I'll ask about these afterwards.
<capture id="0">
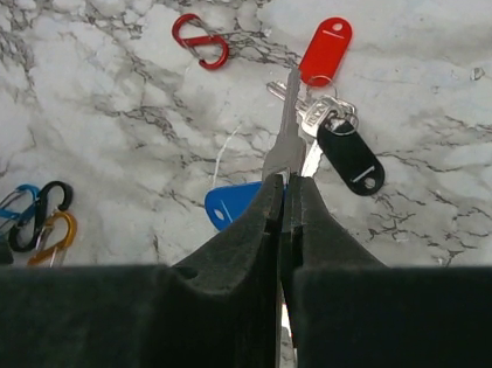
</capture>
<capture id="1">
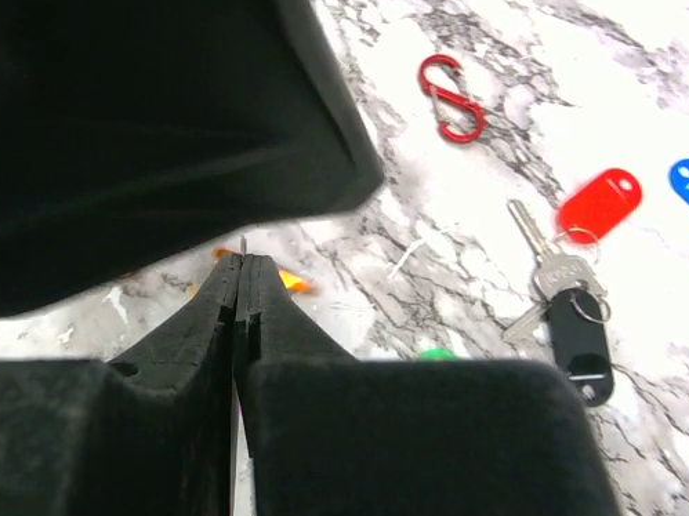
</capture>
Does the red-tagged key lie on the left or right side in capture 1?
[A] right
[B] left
[A] right
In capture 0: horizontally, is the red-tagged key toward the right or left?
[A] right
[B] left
[A] right
